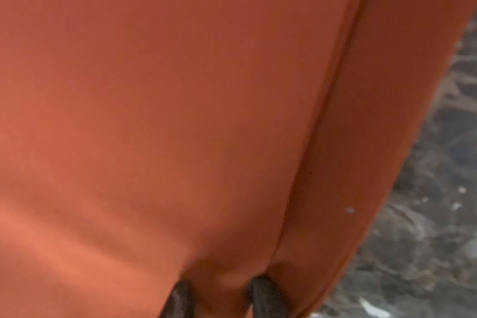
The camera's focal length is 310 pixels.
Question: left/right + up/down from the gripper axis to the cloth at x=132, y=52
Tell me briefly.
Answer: Go 22mm to the left and 69mm up.

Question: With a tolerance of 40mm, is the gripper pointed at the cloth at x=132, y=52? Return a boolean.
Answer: False

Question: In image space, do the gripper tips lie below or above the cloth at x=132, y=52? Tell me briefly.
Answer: In the shot, the gripper tips are below the cloth at x=132, y=52.

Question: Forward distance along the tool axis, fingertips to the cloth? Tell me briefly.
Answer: Close to 9mm.

